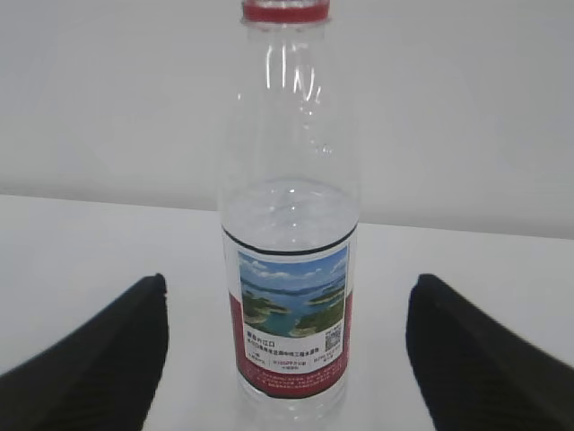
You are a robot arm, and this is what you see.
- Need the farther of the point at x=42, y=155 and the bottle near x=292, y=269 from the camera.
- the point at x=42, y=155
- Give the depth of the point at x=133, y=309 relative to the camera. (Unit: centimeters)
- Looks like 9.4 centimeters.
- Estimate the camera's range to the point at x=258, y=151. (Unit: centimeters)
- 16.6 centimeters, roughly.
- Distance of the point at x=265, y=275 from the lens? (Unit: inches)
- 7.2 inches, roughly.
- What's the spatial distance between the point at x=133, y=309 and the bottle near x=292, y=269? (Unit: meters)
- Close to 0.093 meters.
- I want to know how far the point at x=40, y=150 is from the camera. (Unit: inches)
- 18.2 inches from the camera.
